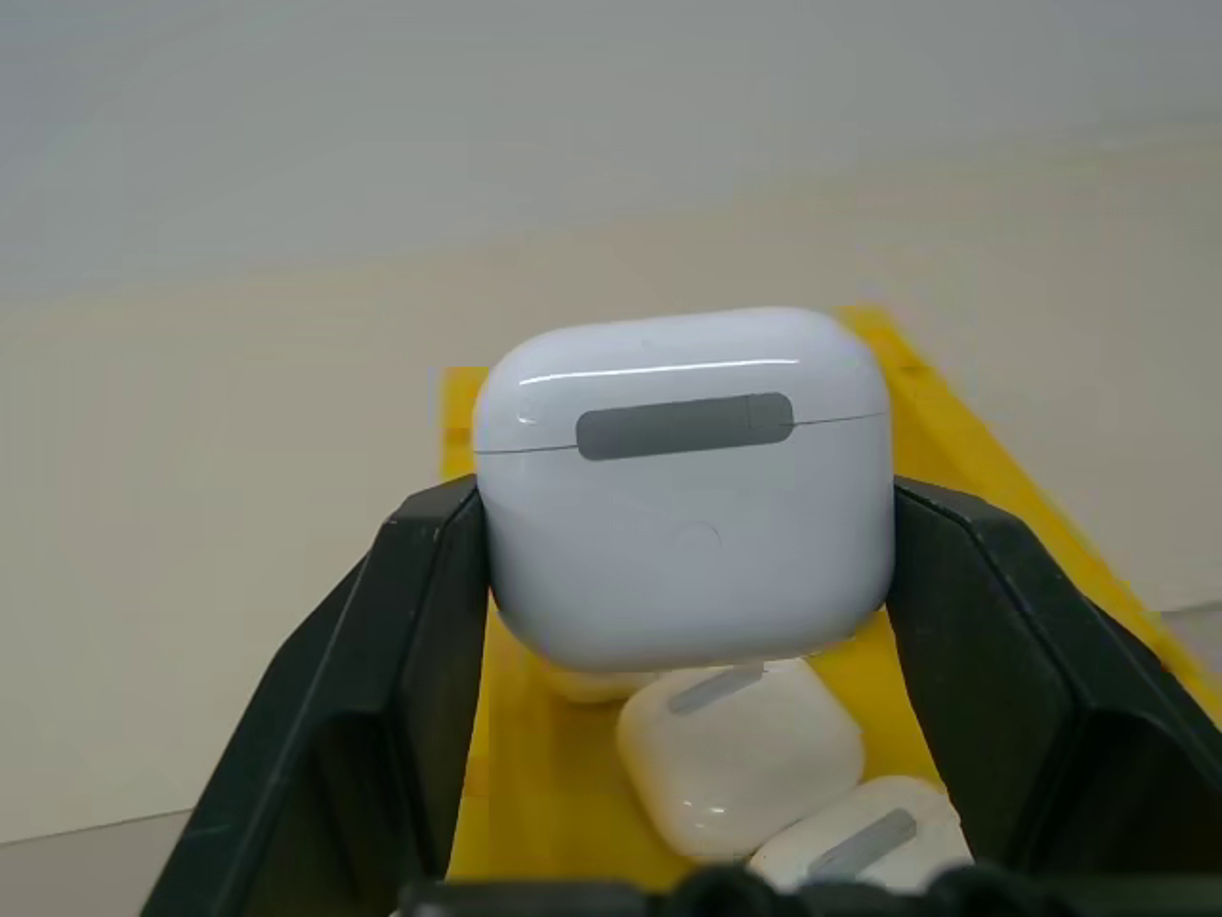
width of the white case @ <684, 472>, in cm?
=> Around 4.7cm, I'd say.
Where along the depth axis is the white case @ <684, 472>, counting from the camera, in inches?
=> Roughly 3.4in from the viewpoint.
